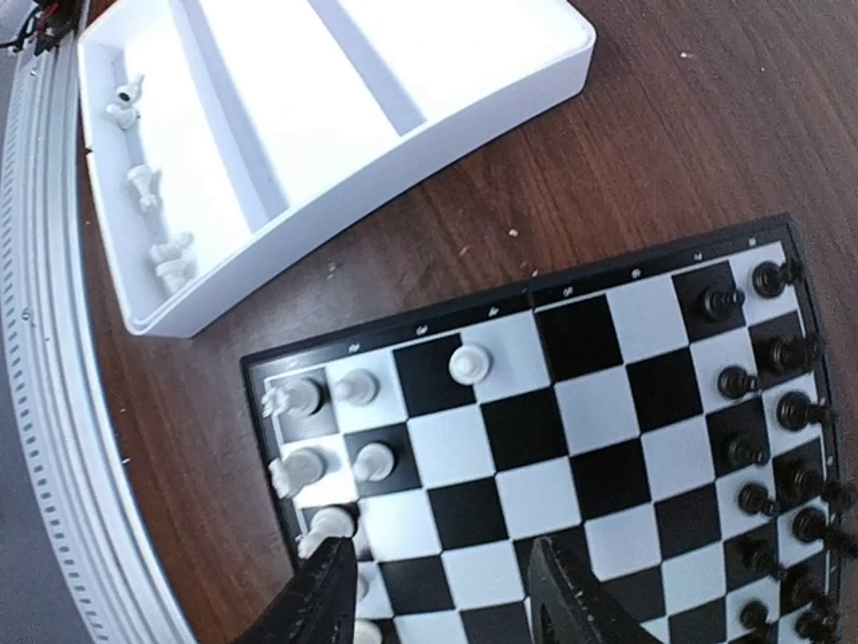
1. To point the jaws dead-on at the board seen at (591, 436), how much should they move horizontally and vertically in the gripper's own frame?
6.4 cm to the right, 3.1 cm down.
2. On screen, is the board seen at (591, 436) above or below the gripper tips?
Above.
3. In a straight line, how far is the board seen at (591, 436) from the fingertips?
10.9 cm.
